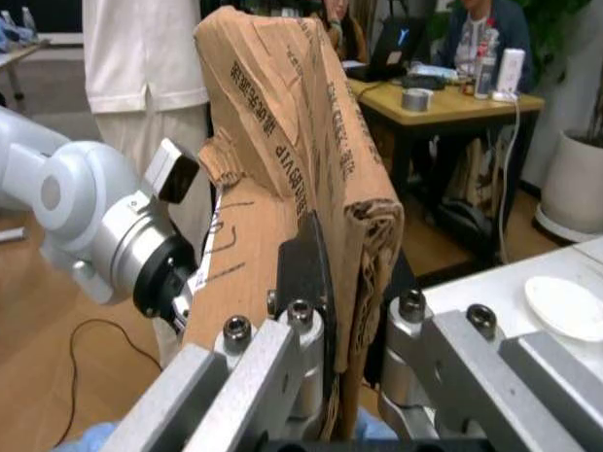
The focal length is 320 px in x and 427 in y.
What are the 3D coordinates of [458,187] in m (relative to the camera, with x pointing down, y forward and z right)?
(-0.204, 2.206, 1.097)

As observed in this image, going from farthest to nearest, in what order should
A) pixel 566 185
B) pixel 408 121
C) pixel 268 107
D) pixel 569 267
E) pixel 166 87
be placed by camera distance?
pixel 566 185, pixel 408 121, pixel 166 87, pixel 569 267, pixel 268 107

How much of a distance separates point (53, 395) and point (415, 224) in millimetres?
2068

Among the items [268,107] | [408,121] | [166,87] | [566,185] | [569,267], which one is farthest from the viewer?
[566,185]

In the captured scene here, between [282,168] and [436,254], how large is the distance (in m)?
1.97

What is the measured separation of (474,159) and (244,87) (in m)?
2.27

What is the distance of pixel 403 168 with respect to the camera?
1282 millimetres

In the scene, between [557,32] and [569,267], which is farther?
[557,32]

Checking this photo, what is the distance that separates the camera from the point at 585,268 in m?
0.48

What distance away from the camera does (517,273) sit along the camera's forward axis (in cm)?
47.3

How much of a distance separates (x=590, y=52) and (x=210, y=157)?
9.454ft

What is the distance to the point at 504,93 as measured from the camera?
4.643ft

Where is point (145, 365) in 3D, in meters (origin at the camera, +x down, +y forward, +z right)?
(0.427, 1.266, -0.635)

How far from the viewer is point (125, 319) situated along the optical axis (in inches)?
56.85

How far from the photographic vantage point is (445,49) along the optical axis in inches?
83.82

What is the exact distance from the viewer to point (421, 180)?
7.301 feet

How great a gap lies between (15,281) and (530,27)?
3.31 meters

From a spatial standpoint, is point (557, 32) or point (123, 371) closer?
point (123, 371)

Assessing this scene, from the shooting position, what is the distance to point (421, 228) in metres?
2.15

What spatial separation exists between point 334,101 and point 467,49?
2.28 meters

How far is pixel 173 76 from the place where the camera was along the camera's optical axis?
689mm

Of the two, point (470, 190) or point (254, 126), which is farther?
point (470, 190)

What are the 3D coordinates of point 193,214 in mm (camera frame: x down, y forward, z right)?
(-22, 769, -265)
